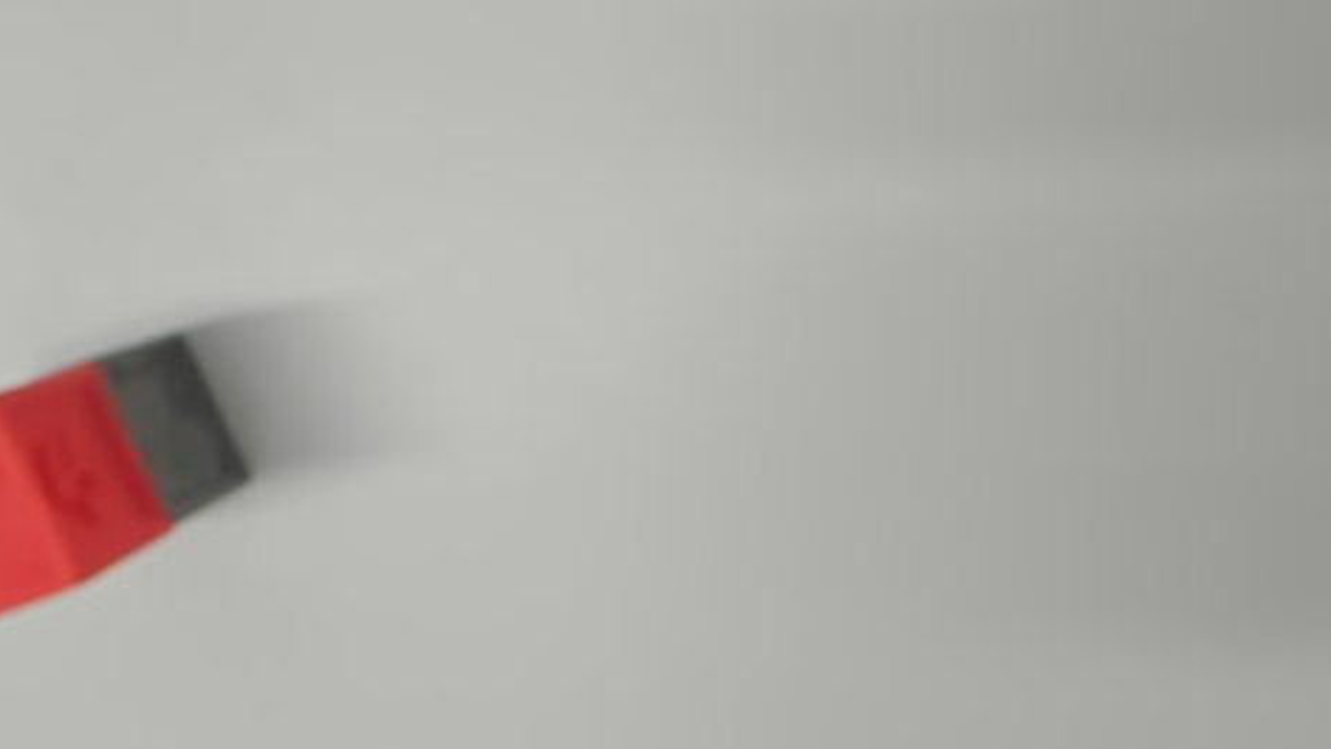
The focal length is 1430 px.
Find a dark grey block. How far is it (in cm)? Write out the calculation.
Pixel: (176, 419)
Edges: (139, 348), (214, 497)
Apparent span = sqrt((214 - 139)**2 + (497 - 348)**2) = 167 px
Real span ~ 5.0 cm
Depth = focal length * real span / apparent span = 1430 * 5.0 / 167 = 42.8 cm
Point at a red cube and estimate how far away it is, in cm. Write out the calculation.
Pixel: (26, 504)
Edges: (28, 385), (97, 573)
Apparent span = sqrt((97 - 28)**2 + (573 - 385)**2) = 200 px
Real span ~ 5.3 cm
Depth = focal length * real span / apparent span = 1430 * 5.3 / 200 = 37.9 cm
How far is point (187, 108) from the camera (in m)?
0.452
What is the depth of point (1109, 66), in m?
0.441
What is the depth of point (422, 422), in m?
0.473
